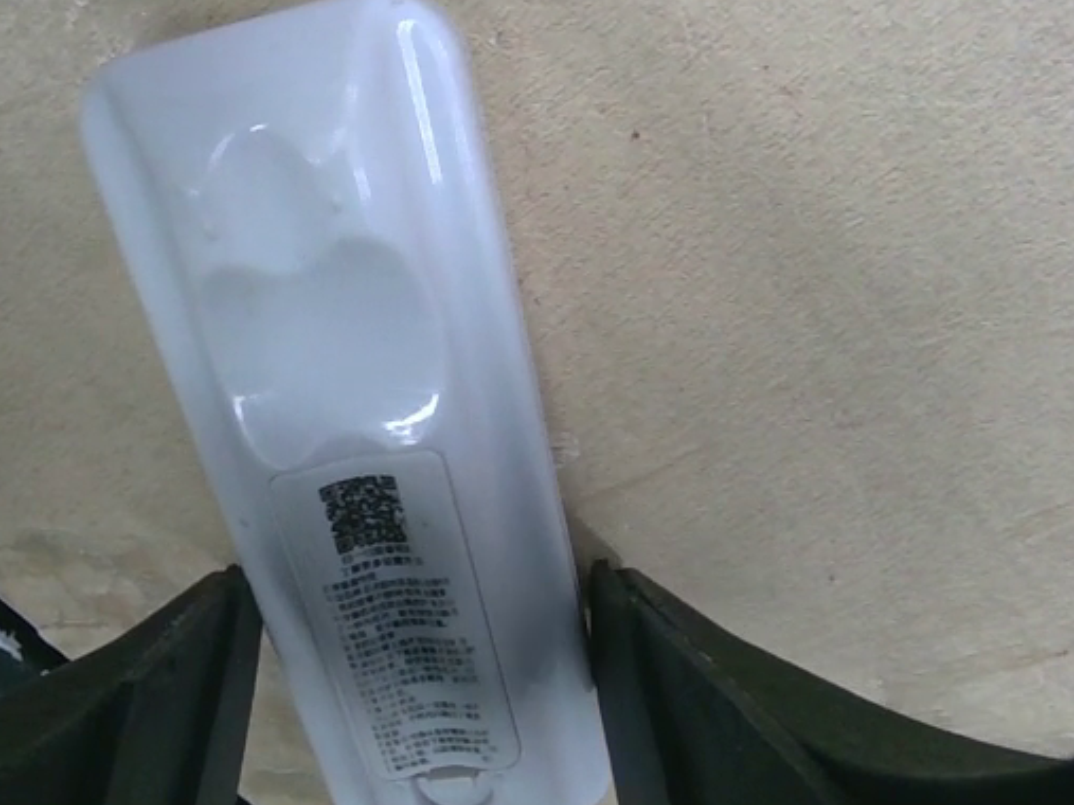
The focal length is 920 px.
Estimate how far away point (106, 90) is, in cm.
10.9
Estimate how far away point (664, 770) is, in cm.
10.1
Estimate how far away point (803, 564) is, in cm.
14.8
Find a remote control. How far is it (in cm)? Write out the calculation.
Pixel: (373, 416)
Endpoints: (204, 468), (539, 390)
Apparent size = √((539 - 204)² + (468 - 390)²) = 344 px
Real size ≈ 4.7 cm
Distance from the camera = focal length × real size / apparent size = 920 × 4.7 / 344 = 12.6 cm
